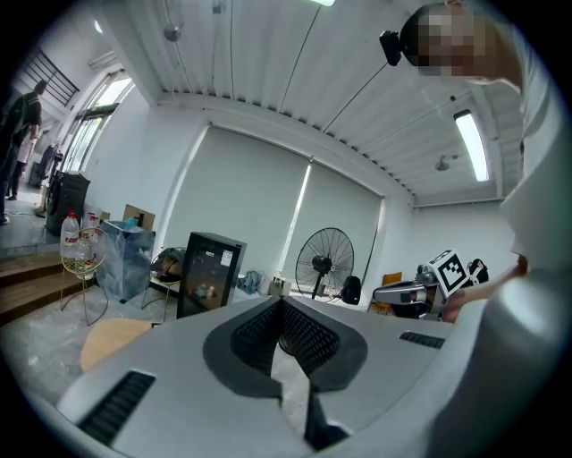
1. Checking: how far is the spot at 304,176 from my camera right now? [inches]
I'd estimate 80.7 in.
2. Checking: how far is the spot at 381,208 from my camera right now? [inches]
I'd estimate 96.7 in.
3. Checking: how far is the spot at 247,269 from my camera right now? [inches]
I'd estimate 74.0 in.
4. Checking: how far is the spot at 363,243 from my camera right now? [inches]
I'd estimate 91.9 in.
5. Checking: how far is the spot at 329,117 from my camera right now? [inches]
I'd estimate 59.1 in.
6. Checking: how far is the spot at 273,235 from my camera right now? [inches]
I'd estimate 77.1 in.
